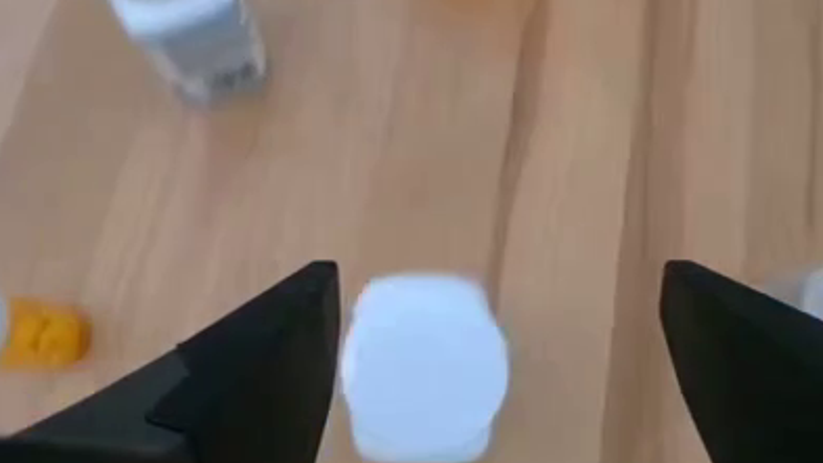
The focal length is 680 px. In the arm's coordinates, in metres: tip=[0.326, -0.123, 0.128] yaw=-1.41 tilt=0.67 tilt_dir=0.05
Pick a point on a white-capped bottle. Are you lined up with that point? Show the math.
White-capped bottle: at (424, 371)
Where the gripper would land if lowered vertically: (459, 326)
Error right in the image ≈ -0.008 m
Error up in the image ≈ -0.011 m
Image right, in the arm's axes = (cos(yaw), sin(yaw)) = (cos(-1.41), sin(-1.41)) = (0.160, -0.987)
Image up, in the arm's axes = (-sin(yaw), cos(yaw)) = (0.987, 0.160)
Move = error right × image right + error up × image up = -0.008 × (0.160, -0.987) + (-0.011) × (0.987, 0.160) = (-0.012, 0.006) m
Target = tip + move = (0.326, -0.123) + (-0.012, 0.006) = (0.314, -0.117) m
Length of the move = √((-0.012)² + 0.006²) = 0.013 m
Lined up (within 0.02 m)? 0.013 < 0.02, so yes
